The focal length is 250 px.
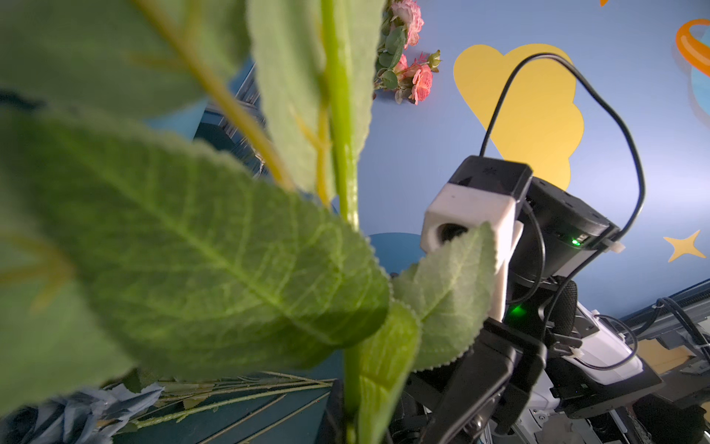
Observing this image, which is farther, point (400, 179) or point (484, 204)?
point (400, 179)

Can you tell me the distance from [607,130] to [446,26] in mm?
366

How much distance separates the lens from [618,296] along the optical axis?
0.563 metres

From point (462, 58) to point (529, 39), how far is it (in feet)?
0.380

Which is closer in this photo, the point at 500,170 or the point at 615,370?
the point at 500,170

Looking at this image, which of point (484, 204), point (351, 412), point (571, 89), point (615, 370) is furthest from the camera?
point (571, 89)

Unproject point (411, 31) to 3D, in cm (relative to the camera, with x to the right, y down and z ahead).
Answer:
(11.4, -36.3, 46.1)

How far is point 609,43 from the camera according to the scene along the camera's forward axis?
17.44 inches

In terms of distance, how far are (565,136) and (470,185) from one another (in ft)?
1.841

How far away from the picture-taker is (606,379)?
0.962ft

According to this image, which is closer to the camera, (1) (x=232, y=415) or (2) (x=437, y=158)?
(1) (x=232, y=415)

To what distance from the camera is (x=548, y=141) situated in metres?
0.509

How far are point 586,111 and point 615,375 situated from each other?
1.472 feet

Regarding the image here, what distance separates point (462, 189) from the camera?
0.386ft

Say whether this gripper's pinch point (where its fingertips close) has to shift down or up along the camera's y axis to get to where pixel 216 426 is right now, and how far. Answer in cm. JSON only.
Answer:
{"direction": "down", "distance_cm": 16.8}

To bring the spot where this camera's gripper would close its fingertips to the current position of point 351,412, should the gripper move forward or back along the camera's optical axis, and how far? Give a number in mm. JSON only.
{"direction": "back", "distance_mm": 18}

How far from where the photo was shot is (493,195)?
0.112 meters

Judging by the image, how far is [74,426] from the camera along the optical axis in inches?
6.61

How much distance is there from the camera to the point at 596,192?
0.513 meters

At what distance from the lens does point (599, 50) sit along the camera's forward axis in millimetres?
449

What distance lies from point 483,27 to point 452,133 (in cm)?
18.3

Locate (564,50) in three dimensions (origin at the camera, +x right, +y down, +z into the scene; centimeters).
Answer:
(39.8, -33.1, 46.2)

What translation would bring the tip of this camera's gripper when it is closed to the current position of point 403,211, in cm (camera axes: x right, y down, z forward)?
(13.6, -11.8, 54.4)

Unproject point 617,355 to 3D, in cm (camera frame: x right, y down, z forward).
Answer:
(29.5, 11.8, 27.2)

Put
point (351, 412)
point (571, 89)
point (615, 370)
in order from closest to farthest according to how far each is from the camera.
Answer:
point (351, 412), point (615, 370), point (571, 89)

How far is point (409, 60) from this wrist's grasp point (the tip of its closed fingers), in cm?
60.1

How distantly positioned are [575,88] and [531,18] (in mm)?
148
